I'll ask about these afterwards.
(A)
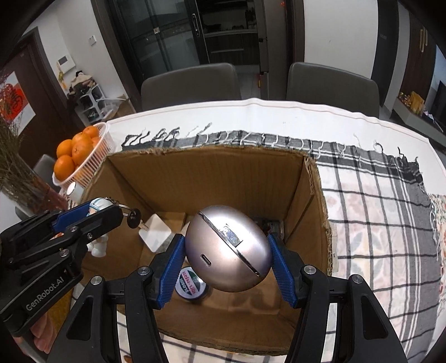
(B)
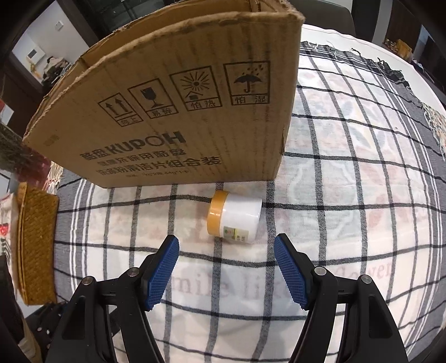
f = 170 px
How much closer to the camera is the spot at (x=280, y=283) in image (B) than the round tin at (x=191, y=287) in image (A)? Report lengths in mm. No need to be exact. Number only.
55
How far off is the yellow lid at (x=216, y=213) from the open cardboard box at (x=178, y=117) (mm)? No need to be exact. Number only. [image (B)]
76
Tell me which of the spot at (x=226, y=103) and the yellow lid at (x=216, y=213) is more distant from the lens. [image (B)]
yellow lid at (x=216, y=213)
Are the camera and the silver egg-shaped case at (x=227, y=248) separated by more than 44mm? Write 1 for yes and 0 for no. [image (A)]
1
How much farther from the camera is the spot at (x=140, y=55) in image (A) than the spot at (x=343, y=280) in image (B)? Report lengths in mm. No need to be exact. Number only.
963
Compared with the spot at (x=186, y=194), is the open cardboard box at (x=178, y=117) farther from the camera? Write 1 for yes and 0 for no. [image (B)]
0
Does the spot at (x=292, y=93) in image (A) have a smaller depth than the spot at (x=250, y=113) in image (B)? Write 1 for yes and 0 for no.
0
